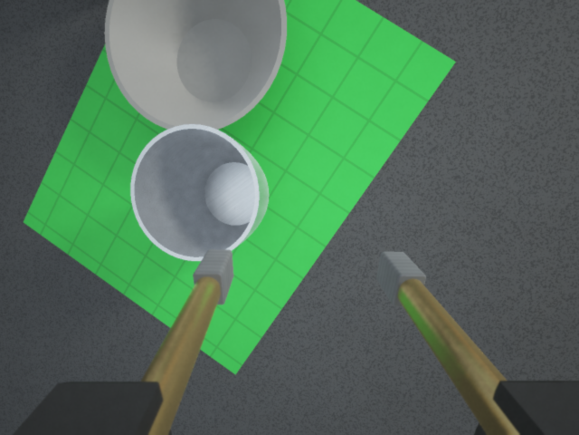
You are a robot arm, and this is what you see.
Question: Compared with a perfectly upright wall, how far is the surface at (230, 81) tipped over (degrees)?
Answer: Approx. 90 deg.

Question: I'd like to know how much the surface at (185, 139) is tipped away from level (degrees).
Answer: Approx. 87 deg.

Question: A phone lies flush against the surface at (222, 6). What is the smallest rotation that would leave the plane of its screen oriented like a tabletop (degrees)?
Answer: Approx. 47 deg.

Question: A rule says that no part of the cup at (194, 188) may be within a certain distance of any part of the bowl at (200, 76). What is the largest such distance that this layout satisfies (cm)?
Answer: Approx. 1.0 cm.

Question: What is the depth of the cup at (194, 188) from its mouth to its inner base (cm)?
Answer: Approx. 8.5 cm.

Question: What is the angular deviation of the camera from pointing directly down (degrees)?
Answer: Approx. 9 deg.

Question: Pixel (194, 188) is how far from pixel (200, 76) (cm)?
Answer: Approx. 11.8 cm.

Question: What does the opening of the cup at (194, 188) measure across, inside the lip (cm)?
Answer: Approx. 9.1 cm.

